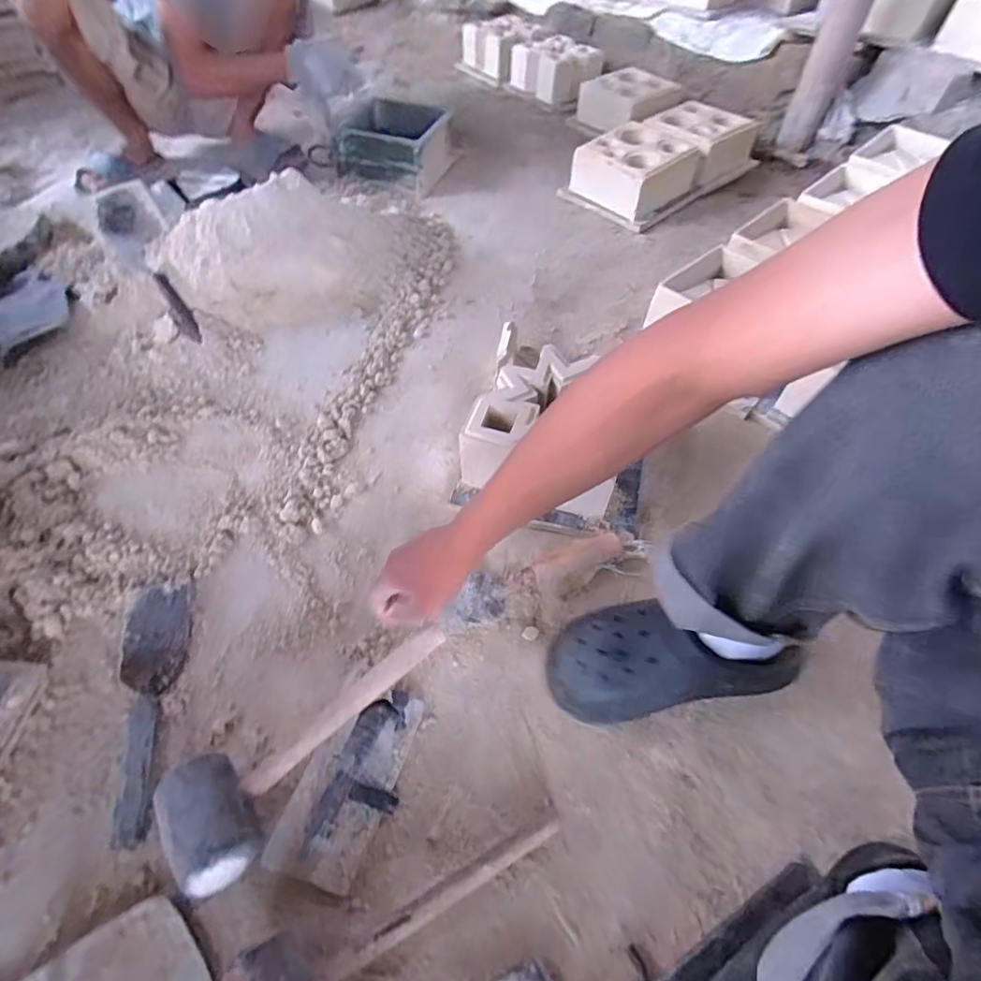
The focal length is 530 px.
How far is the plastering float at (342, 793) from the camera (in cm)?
51.0
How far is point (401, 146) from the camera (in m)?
1.239
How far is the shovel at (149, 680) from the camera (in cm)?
55.7
